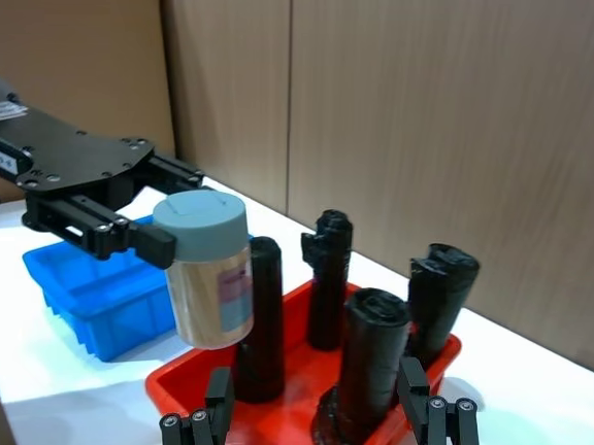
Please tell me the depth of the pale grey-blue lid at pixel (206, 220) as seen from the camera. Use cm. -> approximately 20.1 cm
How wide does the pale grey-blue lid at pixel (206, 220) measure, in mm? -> approximately 44 mm
